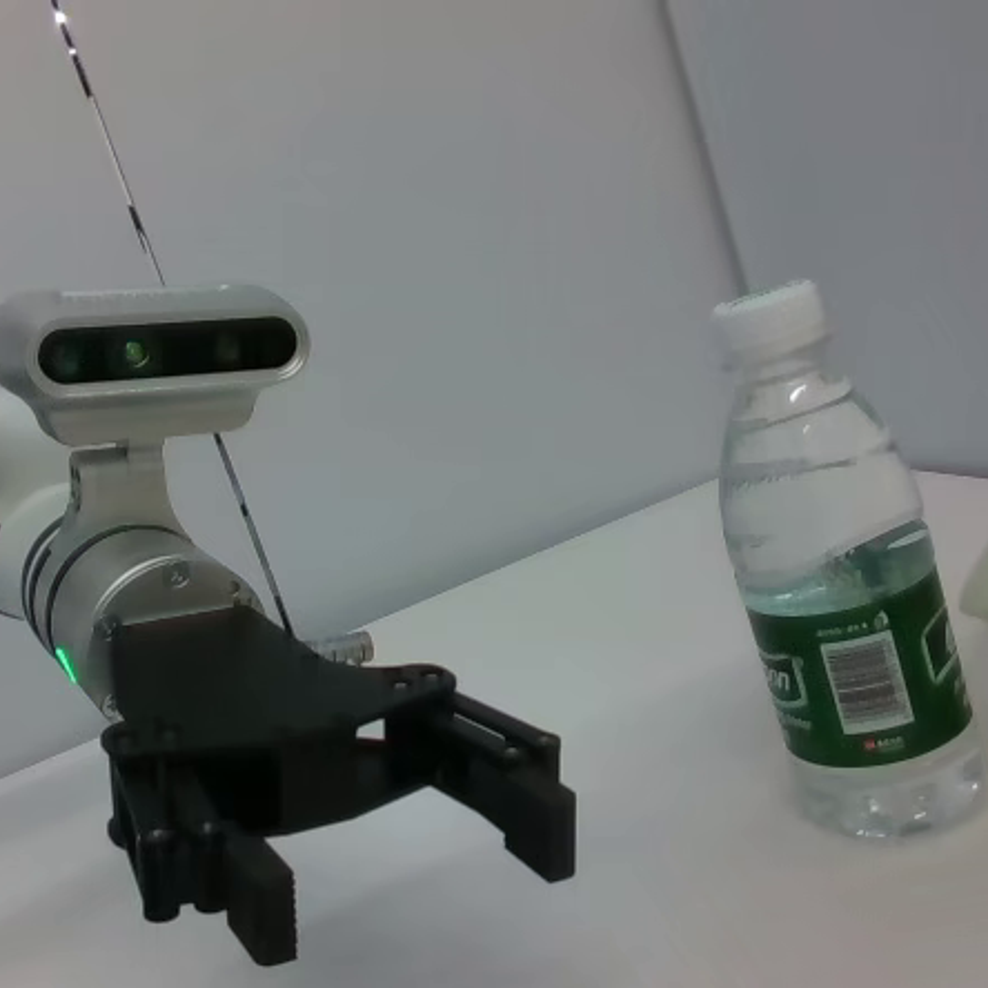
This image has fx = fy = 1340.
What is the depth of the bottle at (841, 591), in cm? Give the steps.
Real size ≈ 17.5 cm
Edges: (763, 295), (905, 833)
Apparent size = √((905 − 763)² + (833 − 295)²) = 556 px
Depth = focal length × real size ÷ apparent size = 1340 × 17.5 ÷ 556 = 42.2 cm
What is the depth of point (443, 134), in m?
0.82
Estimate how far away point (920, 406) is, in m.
0.77
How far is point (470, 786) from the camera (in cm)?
32.8
